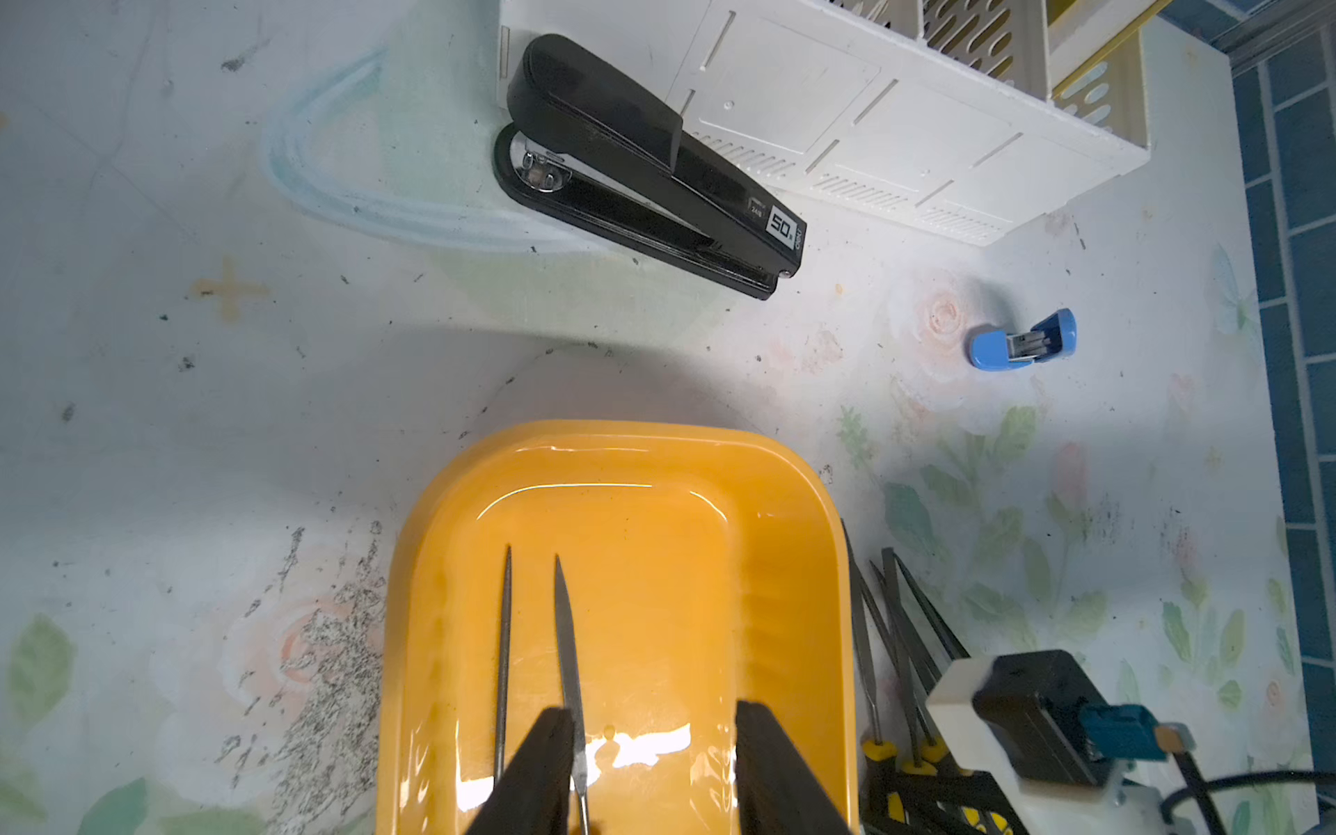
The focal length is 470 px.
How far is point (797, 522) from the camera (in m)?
0.20
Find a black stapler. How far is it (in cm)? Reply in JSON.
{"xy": [591, 134], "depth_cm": 17.8}
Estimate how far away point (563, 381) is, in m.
0.22
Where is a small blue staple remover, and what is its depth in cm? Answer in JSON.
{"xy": [999, 352], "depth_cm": 31.0}
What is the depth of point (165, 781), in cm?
16.4
